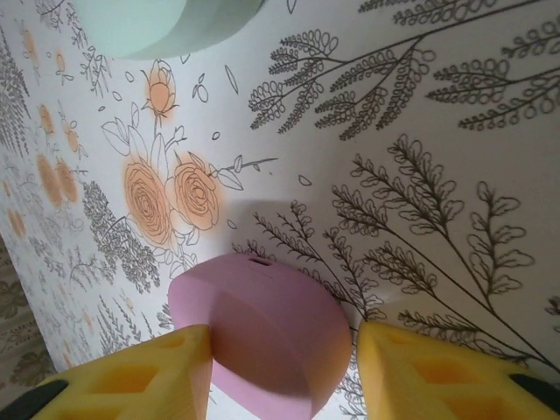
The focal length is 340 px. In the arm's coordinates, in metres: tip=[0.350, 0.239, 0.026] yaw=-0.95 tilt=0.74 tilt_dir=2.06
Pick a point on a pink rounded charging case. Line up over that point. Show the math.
Pink rounded charging case: at (262, 324)
Where the gripper would land: (286, 339)
Gap right in the image ≈ 0.001 m
Gap up in the image ≈ 0.012 m
Image right, in the arm's axes = (cos(yaw), sin(yaw)) = (cos(-0.95), sin(-0.95)) = (0.582, -0.813)
Image up, in the arm's axes = (-sin(yaw), cos(yaw)) = (0.813, 0.582)
Move = gap right * image right + gap up * image up = 0.001 * (0.582, -0.813) + 0.012 * (0.813, 0.582) = (0.010, 0.006) m
Target = tip + move = (0.350, 0.239) + (0.010, 0.006) = (0.360, 0.245) m
Length of the move = sqrt(0.010^2 + 0.006^2) = 0.012 m
Already lined up (within 0.02 m)? 0.012 < 0.02, so yes
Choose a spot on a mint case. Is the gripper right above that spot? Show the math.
Mint case: at (166, 22)
Where the gripper would land: (286, 339)
Gap right in the image ≈ -0.021 m
Gap up in the image ≈ 0.078 m
Image right, in the arm's axes = (cos(yaw), sin(yaw)) = (cos(-0.95), sin(-0.95)) = (0.582, -0.813)
Image up, in the arm's axes = (-sin(yaw), cos(yaw)) = (0.813, 0.582)
Move = gap right * image right + gap up * image up = -0.021 * (0.582, -0.813) + 0.078 * (0.813, 0.582) = (0.051, 0.062) m
Target = tip + move = (0.350, 0.239) + (0.051, 0.062) = (0.401, 0.301) m
Length of the move = sqrt(0.051^2 + 0.062^2) = 0.080 m
Lined up (within 0.02 m)? 0.080 >= 0.02, so no
